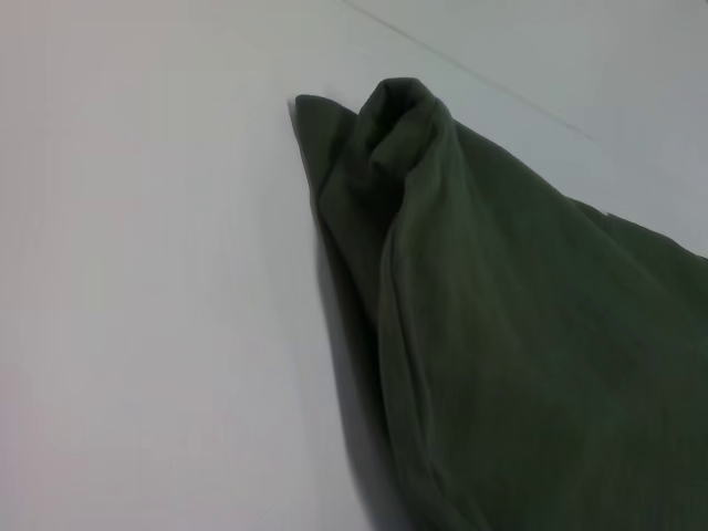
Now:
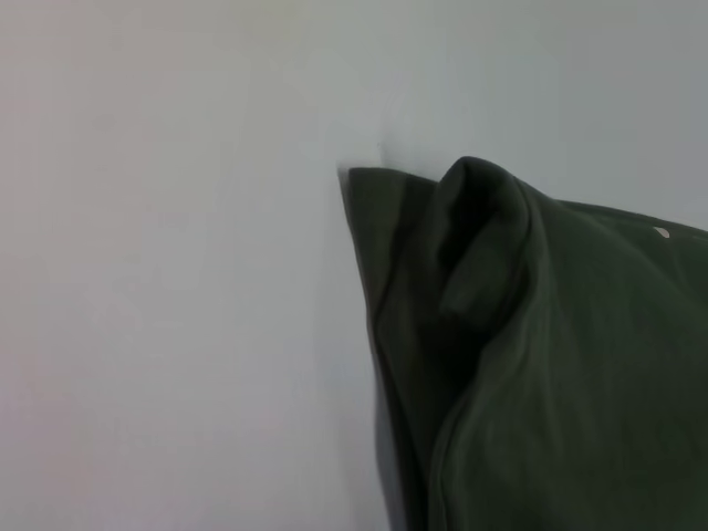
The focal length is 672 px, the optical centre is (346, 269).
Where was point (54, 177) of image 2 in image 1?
out of view
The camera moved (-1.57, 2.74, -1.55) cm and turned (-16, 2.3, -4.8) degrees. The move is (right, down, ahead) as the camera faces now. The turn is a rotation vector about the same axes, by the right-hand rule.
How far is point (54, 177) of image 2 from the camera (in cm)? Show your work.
Same point in image 1: out of view, so can't triangulate
Estimated depth: about 15.8 cm
